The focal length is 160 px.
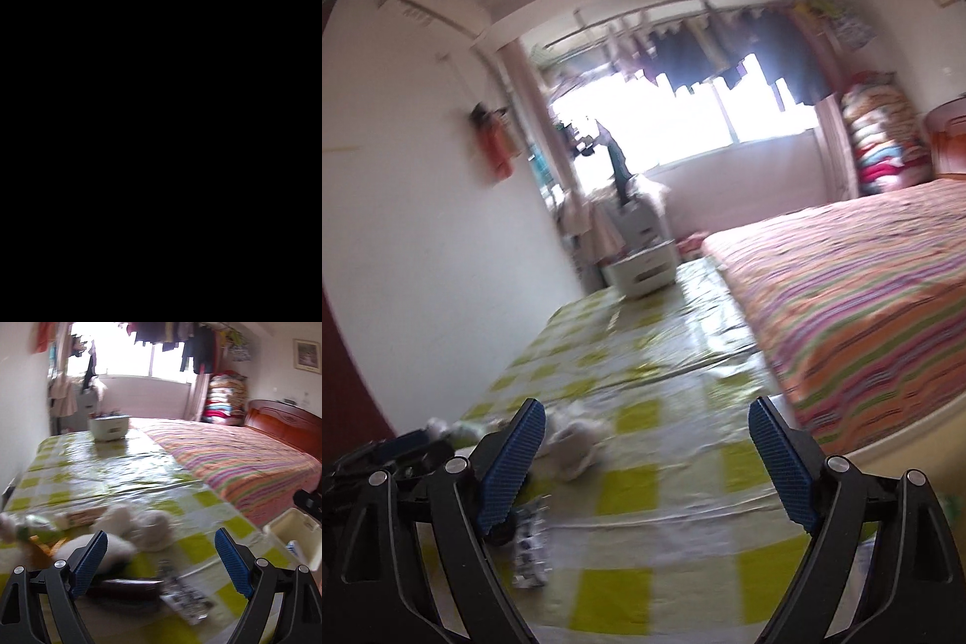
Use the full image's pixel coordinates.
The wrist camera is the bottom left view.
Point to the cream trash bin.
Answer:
(300, 537)

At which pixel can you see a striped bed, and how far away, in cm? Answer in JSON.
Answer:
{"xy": [239, 461], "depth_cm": 63.8}

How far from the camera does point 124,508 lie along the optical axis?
263 millimetres

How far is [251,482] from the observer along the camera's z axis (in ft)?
1.65

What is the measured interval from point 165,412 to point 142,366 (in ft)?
3.24

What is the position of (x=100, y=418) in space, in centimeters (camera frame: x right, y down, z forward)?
(-28.4, -30.3, 67.8)

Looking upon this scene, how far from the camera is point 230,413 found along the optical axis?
2.32 metres

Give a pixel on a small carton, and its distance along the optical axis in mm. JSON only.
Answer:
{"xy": [82, 517], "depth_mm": 252}

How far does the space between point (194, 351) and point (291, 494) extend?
2434 mm

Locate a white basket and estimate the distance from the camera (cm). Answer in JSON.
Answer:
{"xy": [108, 427], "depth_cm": 68.8}

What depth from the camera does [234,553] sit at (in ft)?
0.27

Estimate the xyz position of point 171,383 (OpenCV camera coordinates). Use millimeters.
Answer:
(192, -1836, 2583)

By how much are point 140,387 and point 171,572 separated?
9.339 ft

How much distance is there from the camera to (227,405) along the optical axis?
2.30 metres

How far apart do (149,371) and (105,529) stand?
9.538 feet

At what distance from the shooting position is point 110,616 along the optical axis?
0.14 metres

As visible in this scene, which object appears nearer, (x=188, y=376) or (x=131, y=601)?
(x=131, y=601)

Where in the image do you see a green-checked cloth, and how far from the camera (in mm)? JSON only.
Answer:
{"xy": [98, 471], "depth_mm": 457}

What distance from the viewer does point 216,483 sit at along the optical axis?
49.2 cm

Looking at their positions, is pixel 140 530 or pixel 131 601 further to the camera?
pixel 140 530

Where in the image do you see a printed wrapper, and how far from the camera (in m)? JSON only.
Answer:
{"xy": [187, 600], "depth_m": 0.166}

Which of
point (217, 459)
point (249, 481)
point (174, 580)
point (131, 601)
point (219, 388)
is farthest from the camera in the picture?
point (219, 388)

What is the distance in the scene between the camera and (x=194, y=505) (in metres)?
0.35
